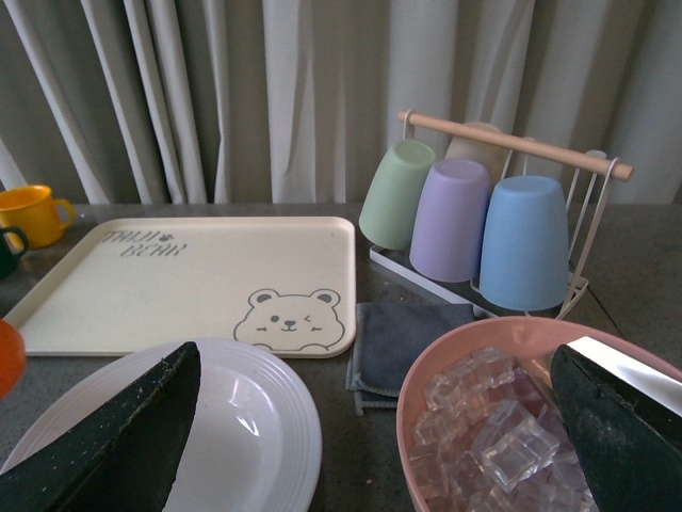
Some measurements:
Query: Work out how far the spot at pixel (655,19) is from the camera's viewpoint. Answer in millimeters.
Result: About 561 millimeters
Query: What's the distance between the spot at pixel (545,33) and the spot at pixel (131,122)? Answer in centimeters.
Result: About 58.4 centimeters
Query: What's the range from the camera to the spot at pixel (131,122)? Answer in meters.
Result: About 0.620 meters
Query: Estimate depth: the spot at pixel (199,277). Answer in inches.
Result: About 20.8 inches
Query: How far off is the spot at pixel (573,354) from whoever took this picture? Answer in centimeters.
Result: About 9.4 centimeters
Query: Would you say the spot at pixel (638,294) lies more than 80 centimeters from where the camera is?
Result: Nope
